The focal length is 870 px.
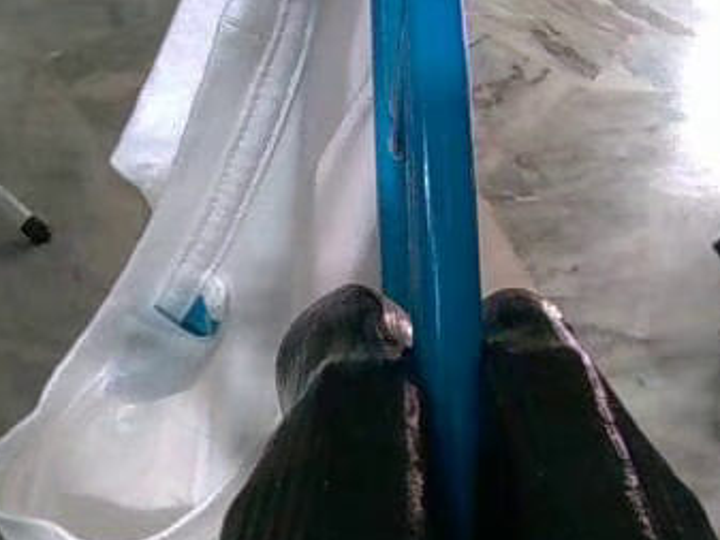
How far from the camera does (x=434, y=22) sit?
0.096 m

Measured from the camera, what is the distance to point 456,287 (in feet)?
0.250

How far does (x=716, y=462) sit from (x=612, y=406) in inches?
44.08

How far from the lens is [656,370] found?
1163 millimetres

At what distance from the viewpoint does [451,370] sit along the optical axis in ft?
0.239

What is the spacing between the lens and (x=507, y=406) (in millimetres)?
67

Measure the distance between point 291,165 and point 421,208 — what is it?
0.086 metres

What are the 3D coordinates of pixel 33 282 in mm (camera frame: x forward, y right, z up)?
(1015, -380, -15)

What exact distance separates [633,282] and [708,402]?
216 millimetres

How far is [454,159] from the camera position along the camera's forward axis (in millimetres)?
83

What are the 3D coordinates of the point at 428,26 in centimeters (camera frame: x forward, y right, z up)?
(9.5, 0.8, 2.6)

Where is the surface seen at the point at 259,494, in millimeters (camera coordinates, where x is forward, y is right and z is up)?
(63, -7, -17)

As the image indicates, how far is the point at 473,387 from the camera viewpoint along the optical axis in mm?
73

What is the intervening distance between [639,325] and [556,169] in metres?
0.331

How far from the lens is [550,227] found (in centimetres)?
131.8

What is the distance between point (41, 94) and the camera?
4.093 ft
